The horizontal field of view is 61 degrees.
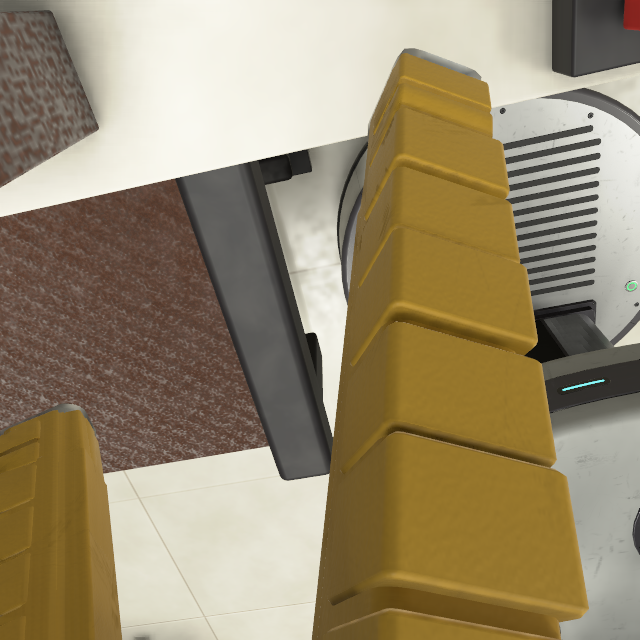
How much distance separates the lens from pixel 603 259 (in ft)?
3.003

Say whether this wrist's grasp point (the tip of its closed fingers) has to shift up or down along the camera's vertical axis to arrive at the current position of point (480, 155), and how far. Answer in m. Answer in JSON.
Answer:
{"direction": "up", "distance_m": 0.038}

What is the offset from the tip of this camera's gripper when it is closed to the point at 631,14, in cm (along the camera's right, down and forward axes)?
(13.9, -14.8, 9.6)

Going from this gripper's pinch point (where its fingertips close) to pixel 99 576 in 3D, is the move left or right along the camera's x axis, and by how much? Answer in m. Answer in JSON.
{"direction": "left", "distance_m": 0.037}

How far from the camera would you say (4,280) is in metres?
0.604

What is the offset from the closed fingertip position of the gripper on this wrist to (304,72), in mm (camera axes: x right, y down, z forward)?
(-5, -147, 148)

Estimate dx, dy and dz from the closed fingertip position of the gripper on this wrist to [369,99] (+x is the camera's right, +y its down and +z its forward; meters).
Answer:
(0.030, -0.135, 0.155)

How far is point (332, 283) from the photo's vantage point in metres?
1.212

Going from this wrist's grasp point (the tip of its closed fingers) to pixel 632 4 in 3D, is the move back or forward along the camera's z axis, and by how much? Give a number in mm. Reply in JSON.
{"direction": "forward", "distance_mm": 94}

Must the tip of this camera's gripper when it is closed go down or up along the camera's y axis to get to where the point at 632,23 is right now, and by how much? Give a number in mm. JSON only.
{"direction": "up", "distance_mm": 145}

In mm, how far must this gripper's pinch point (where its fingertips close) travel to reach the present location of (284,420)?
398

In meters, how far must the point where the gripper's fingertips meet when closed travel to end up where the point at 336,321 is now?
1.122

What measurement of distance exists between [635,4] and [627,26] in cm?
1.0

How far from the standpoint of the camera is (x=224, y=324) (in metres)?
0.635

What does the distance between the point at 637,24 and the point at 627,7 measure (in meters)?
0.012

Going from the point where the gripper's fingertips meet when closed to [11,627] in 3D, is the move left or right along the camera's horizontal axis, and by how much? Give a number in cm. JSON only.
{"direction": "left", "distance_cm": 4.6}

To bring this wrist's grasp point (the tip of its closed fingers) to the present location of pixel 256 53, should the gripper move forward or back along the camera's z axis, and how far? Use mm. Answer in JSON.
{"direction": "forward", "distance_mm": 143}

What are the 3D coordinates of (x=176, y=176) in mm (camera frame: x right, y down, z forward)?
(-84, -84, 316)

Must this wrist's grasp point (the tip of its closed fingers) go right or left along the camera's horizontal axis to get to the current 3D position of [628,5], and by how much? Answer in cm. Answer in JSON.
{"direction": "right", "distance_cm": 13.8}
